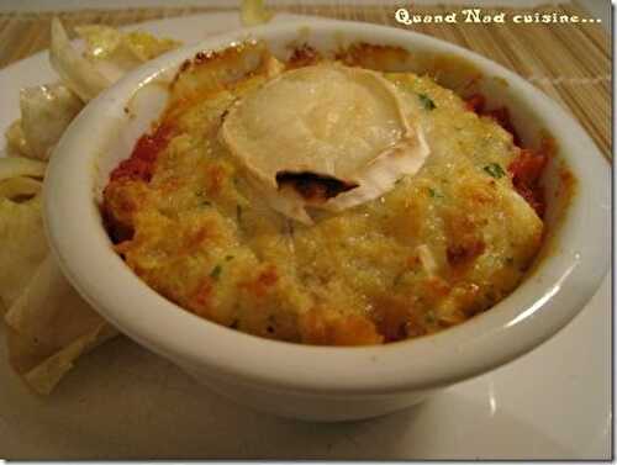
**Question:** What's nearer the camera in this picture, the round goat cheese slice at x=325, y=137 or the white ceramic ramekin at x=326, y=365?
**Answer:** the white ceramic ramekin

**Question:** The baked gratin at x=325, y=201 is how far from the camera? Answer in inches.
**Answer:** 9 inches

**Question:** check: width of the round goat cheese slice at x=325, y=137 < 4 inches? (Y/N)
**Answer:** Y

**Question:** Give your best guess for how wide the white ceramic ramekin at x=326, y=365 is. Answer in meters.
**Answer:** 0.12 meters

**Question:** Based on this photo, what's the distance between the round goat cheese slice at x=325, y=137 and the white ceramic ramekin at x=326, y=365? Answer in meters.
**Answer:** 0.06 meters

